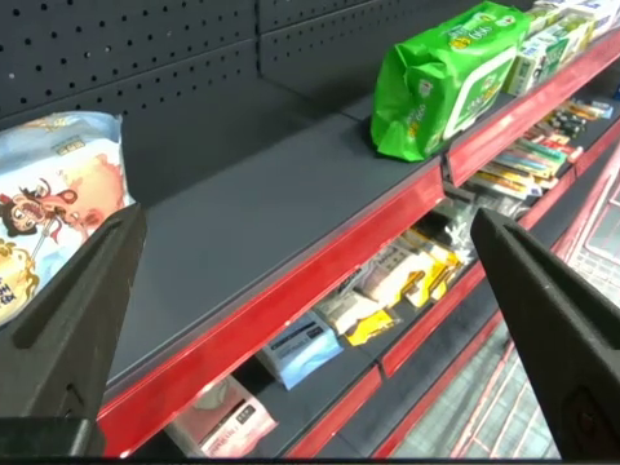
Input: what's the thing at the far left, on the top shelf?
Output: a light blue pack with a cartoon figure on it
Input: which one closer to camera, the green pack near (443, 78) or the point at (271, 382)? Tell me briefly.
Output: The green pack near (443, 78) is nearer the lens.
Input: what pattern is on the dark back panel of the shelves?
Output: it has rows of small punched holes.
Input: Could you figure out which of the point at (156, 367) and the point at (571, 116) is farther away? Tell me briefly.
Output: The point at (571, 116) sits farther back.
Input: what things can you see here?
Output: there are dark store shelves with red edges, a green pack, a light blue pack with a cartoon character, various smaller packaged goods and two dark gripper fingers.
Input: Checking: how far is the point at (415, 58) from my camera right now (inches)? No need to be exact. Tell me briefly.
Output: That's 16 in.
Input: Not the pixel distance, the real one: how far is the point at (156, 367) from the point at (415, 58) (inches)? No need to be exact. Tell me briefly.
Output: Approximately 13 in.
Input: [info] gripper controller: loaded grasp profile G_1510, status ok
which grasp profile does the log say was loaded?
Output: the log says grasp profile G_1510 was loaded.
